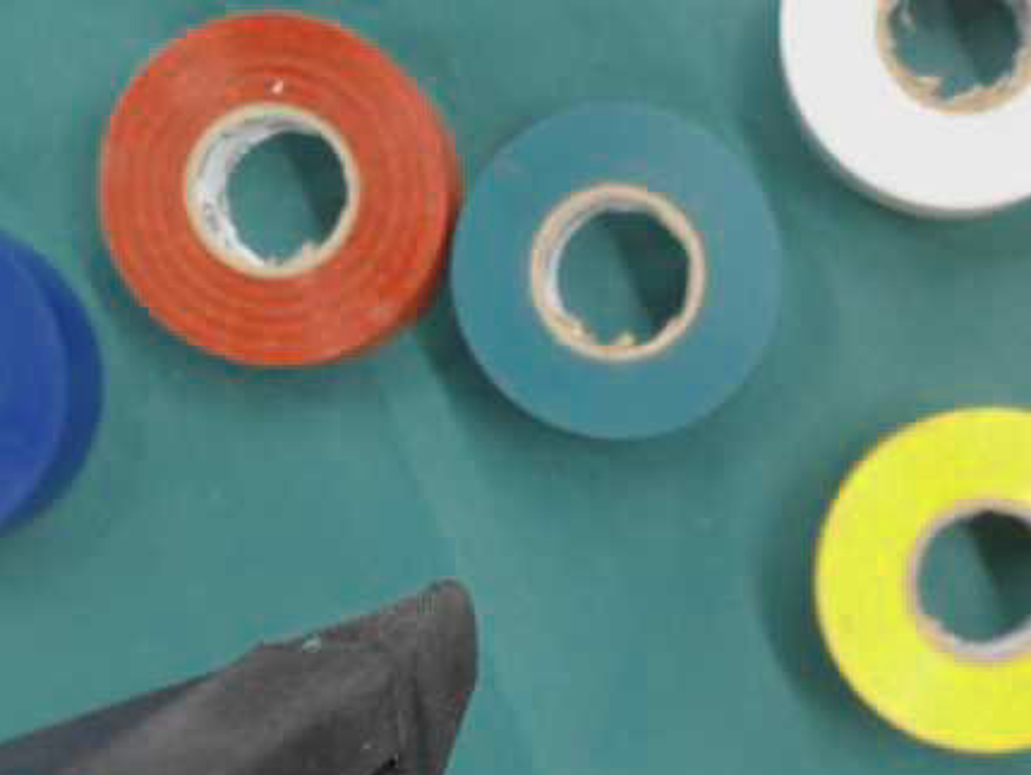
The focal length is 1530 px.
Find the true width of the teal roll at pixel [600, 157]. Roughly 70 millimeters.
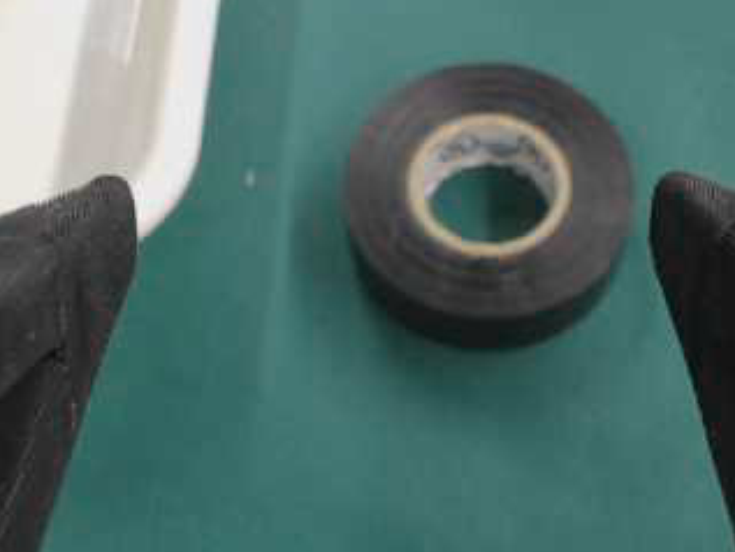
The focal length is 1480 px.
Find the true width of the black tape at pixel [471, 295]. Roughly 64 millimeters.
